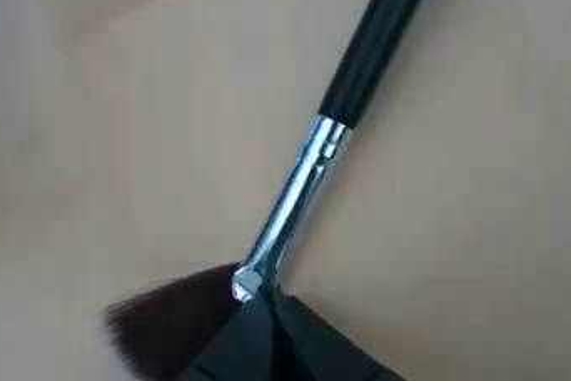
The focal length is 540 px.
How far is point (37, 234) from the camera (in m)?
0.135
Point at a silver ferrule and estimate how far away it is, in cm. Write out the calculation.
Pixel: (257, 271)
Opposite edges: (243, 301), (338, 122)
Span in pixels = sqrt((338 - 243)**2 + (301 - 122)**2) = 203 px
Physical span ~ 3.9 cm
Depth = focal length * physical span / span in pixels = 540 * 3.9 / 203 = 10.4 cm
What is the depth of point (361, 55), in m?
0.099
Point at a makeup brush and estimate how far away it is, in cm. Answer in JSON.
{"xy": [166, 325], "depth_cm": 11.8}
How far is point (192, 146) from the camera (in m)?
0.120
